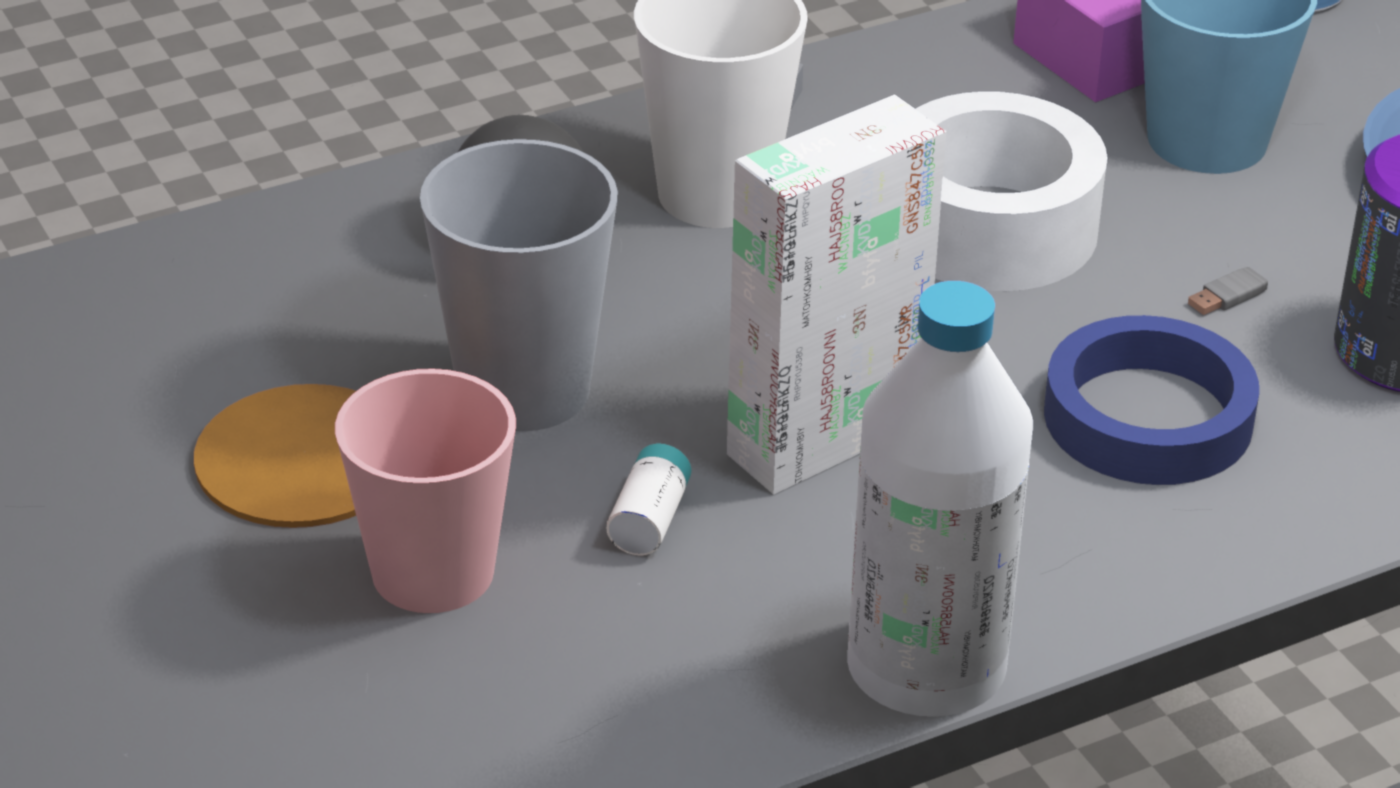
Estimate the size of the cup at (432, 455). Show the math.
Real size ≈ 10.6 cm
Edges: (411, 370), (469, 603)
Size in the image = √((469 − 411)² + (603 − 370)²) = 240 px
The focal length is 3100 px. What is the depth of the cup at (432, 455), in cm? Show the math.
Depth = focal length × real size / size in the image = 3100 × 10.6 / 240 = 136.9 cm
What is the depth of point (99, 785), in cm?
128.5
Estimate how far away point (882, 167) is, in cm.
136.1
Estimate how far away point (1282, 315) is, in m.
1.552
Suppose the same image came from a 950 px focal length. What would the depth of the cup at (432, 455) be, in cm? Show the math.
Depth = focal length × real size / size in the image = 950 × 10.6 / 240 = 42.0 cm
